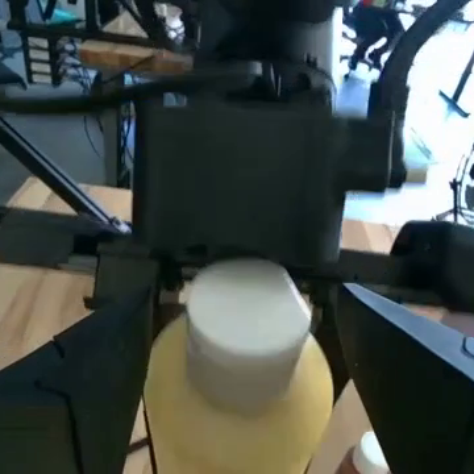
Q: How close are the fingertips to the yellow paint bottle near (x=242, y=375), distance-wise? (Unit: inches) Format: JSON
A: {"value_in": 0.9}
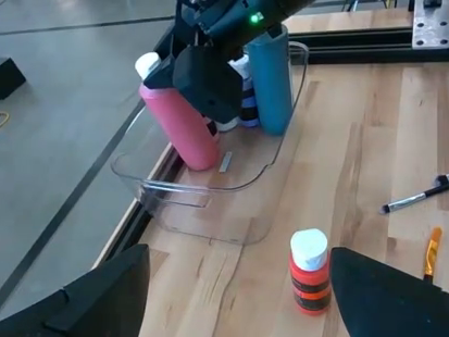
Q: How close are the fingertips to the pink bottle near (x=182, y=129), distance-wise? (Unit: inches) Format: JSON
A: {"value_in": 13.4}
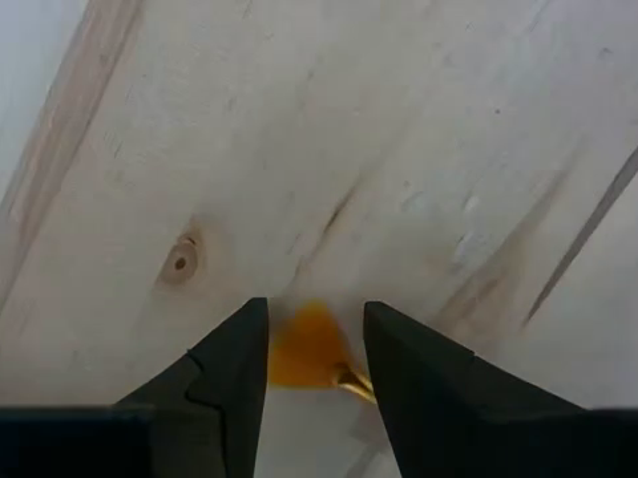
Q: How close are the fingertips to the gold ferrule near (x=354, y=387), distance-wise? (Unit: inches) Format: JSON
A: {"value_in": 0.8}
